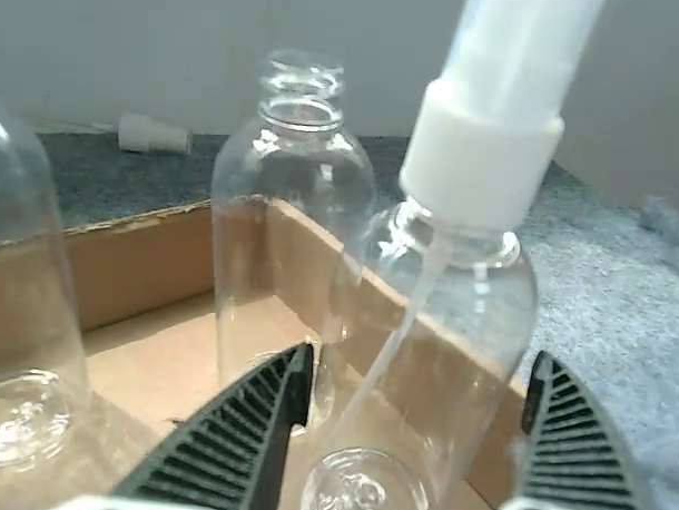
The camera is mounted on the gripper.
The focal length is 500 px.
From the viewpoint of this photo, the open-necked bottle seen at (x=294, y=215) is 12.7 centimetres away.
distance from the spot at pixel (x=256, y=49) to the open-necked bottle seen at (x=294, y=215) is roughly 26.1 centimetres
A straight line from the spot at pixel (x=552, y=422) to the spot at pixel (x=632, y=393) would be 14.1 centimetres long.
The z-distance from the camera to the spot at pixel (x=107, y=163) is 29.9 centimetres.
